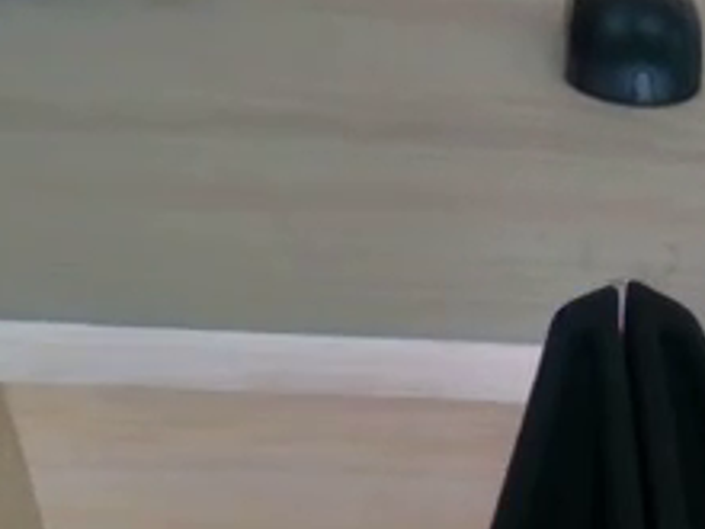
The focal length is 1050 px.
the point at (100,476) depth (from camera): 94.5 cm.
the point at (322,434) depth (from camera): 89.3 cm.
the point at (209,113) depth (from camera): 36.5 cm.
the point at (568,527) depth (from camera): 8.1 cm.
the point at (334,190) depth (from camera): 31.8 cm.
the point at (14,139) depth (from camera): 35.2 cm.
